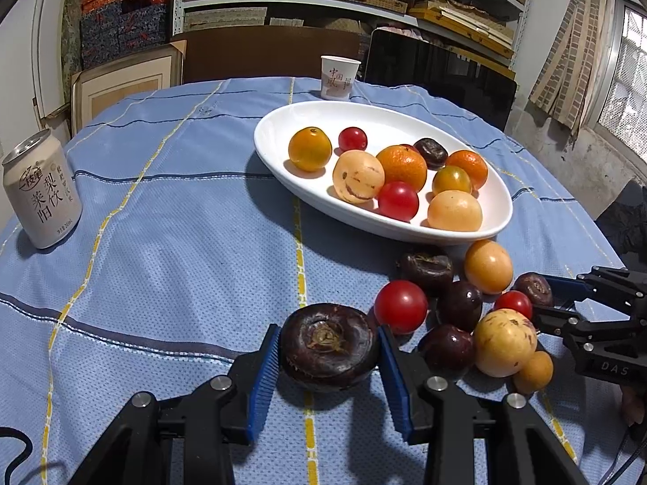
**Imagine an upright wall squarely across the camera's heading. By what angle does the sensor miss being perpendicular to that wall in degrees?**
46°

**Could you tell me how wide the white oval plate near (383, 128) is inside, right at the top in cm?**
25 centimetres

